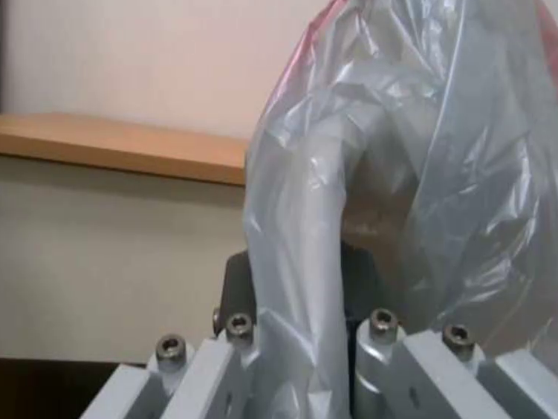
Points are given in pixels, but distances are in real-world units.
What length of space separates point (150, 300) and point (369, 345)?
0.309 m

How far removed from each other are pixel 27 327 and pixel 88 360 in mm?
61

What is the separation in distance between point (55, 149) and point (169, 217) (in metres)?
0.110

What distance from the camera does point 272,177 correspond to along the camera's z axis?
125 millimetres

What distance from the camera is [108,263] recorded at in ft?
1.126

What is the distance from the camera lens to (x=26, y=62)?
1.876ft

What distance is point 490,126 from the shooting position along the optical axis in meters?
0.132

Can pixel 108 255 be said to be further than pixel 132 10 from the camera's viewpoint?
No

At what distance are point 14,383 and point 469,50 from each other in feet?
1.902

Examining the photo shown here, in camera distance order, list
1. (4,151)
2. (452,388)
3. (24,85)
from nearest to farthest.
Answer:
(452,388) → (4,151) → (24,85)

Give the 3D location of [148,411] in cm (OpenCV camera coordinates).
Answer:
(-3.1, 3.5, 8.1)

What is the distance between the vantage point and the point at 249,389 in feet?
0.316

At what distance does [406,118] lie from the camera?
0.127 metres

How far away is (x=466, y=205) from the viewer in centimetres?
13.7

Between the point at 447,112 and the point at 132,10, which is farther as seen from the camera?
the point at 132,10

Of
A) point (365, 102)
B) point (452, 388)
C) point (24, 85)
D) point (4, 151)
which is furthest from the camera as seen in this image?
point (24, 85)

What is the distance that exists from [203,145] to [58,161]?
18.0 centimetres

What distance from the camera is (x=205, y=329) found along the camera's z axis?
1.236 ft

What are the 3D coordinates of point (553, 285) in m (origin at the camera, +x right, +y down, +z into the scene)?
(0.107, 0.022, 0.143)

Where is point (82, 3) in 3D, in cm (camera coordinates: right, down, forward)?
(-32.2, -25.2, 57.3)

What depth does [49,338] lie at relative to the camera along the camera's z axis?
34.2 cm

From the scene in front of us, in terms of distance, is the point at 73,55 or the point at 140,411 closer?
the point at 140,411

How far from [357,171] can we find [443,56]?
0.045 meters
